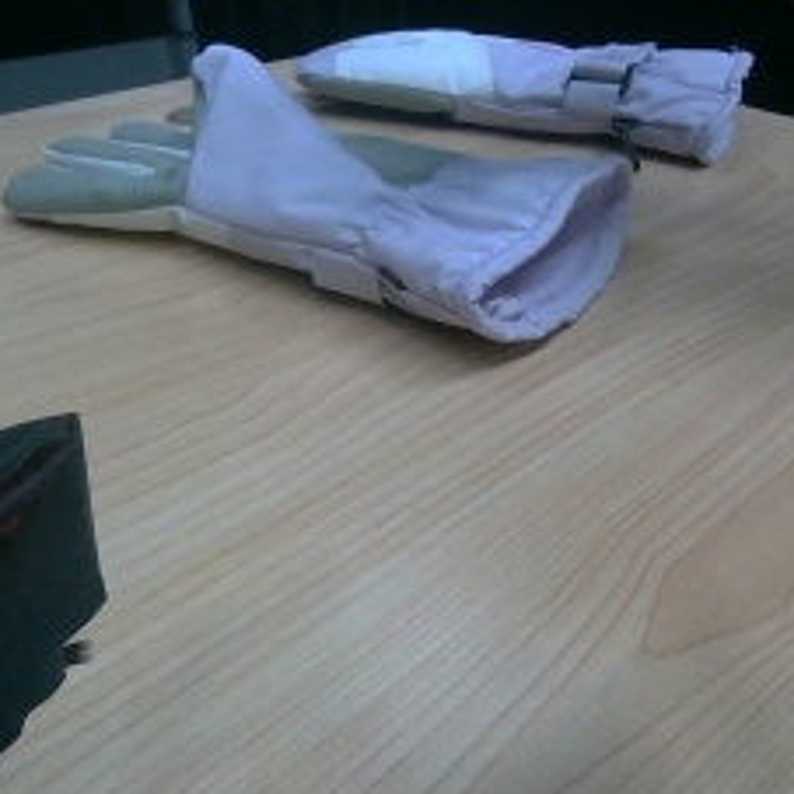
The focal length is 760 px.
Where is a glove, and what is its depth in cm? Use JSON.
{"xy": [648, 96], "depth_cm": 36.7}
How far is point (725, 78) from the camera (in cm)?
37.3
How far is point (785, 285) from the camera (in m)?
0.273
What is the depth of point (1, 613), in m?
0.069
